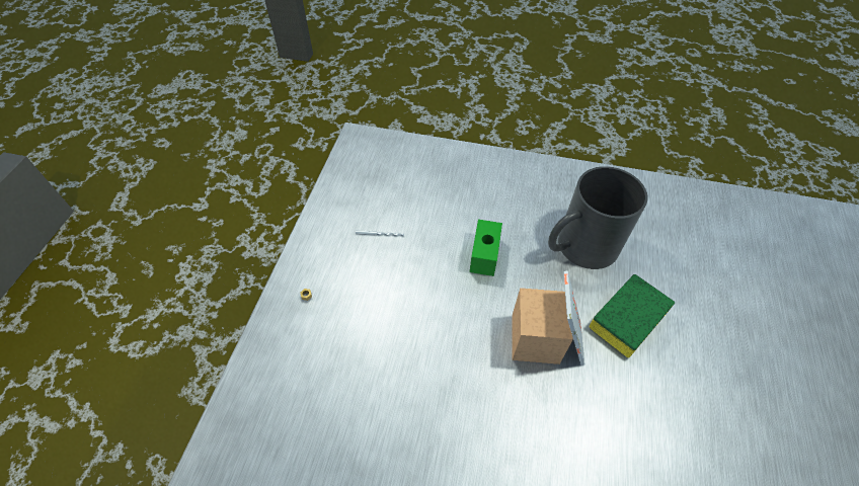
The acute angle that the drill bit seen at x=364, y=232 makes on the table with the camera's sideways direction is 3°.
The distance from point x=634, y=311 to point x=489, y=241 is 19.6 cm.
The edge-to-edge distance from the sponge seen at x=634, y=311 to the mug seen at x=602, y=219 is 3.4 cm.
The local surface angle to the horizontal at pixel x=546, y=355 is 90°.
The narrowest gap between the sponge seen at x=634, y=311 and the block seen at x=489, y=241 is 13.2 cm.
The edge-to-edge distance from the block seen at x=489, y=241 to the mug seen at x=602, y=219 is 6.1 cm.
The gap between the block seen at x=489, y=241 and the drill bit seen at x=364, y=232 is 9.7 cm.
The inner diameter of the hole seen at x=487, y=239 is 1.6 cm.
